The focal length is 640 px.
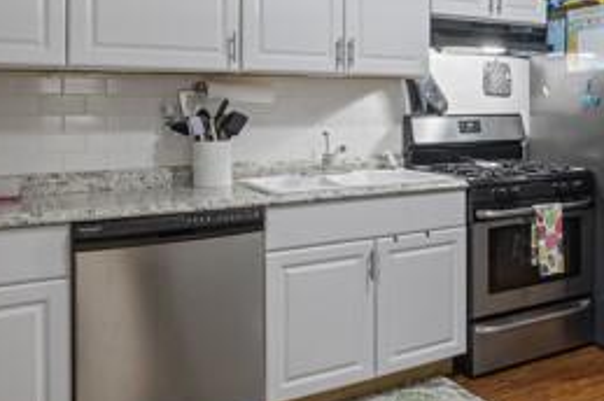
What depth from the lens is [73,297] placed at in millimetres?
2440

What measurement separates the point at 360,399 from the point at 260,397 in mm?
486

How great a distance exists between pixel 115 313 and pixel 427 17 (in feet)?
6.26

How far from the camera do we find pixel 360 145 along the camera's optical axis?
3.44 meters

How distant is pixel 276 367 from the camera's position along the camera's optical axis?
2753mm

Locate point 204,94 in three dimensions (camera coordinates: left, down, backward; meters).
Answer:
(0.43, -0.50, -3.12)

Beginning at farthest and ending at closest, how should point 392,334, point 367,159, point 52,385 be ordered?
point 367,159
point 392,334
point 52,385

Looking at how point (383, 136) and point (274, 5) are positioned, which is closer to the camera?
point (274, 5)

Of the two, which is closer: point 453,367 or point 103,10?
point 103,10

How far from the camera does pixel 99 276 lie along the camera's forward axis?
2.44 meters

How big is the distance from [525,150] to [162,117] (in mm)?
2035

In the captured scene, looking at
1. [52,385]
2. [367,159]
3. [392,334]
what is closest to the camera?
[52,385]

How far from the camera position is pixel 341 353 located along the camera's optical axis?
2843 mm

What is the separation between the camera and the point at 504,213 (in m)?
3.00

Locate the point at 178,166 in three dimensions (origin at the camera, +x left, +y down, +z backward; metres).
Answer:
(0.53, -0.17, -3.13)

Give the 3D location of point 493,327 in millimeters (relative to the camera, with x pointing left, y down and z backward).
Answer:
(-922, 610, -3072)

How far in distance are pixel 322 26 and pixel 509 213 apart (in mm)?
1253

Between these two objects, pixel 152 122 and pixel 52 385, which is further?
pixel 152 122

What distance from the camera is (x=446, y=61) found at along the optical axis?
3.53m

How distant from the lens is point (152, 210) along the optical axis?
248 centimetres

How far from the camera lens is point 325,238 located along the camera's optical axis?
108 inches

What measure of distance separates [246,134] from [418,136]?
0.92 m

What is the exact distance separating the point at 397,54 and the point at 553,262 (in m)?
1.31
